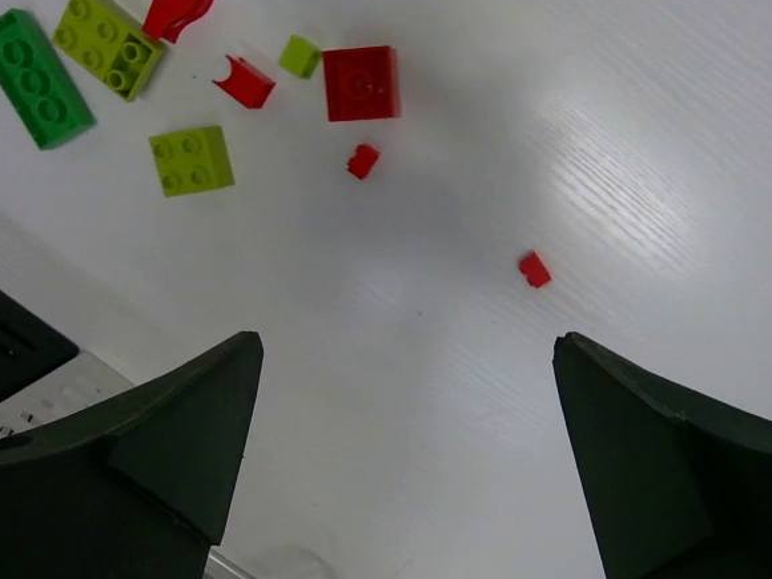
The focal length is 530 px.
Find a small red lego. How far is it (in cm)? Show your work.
Location: (362, 92)
Endpoints: (325, 86), (397, 81)
Apparent size = √((397 − 325)² + (86 − 81)²) = 72 px
Actual size ≈ 3.4 cm
Depth = focal length × actual size / apparent size = 530 × 3.4 / 72 = 25.0 cm
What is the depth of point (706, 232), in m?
0.257
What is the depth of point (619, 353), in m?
0.282
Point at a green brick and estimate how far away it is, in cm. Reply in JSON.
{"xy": [23, 60], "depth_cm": 27.0}
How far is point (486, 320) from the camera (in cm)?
28.7
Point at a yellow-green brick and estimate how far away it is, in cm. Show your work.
Location: (191, 159)
Endpoints: (157, 169), (227, 153)
Apparent size = √((227 − 157)² + (169 − 153)²) = 72 px
Actual size ≈ 3.6 cm
Depth = focal length × actual size / apparent size = 530 × 3.6 / 72 = 26.5 cm
